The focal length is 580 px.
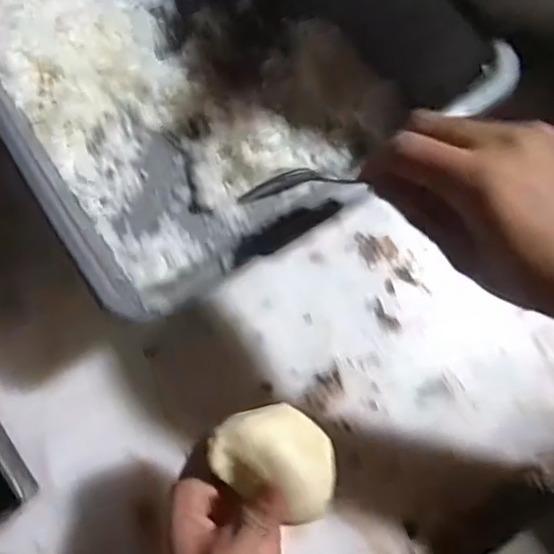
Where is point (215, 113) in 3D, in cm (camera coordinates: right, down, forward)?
(-5.2, -13.6, 47.7)

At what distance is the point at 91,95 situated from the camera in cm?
46.1

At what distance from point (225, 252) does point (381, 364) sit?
148 mm

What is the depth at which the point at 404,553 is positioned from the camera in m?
0.448

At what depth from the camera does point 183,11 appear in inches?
19.94

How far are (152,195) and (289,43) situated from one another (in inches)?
6.99

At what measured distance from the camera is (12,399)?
43.0 cm

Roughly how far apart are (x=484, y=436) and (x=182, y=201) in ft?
0.955

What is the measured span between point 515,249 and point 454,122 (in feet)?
0.214

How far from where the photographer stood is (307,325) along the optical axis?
0.477 m

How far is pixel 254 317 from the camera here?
1.533 ft

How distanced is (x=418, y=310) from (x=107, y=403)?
0.256 metres

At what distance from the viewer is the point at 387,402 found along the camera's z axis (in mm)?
475

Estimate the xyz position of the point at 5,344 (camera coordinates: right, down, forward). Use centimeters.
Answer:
(-21.7, 5.5, 43.8)

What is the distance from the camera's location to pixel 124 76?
46.6cm

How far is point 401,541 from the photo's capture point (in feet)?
1.471

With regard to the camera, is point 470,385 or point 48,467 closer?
point 48,467

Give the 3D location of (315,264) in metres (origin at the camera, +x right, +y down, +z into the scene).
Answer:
(0.027, -0.011, 0.486)

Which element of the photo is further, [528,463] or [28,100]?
[528,463]

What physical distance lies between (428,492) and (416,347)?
0.352 feet

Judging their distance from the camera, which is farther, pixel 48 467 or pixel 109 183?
pixel 109 183
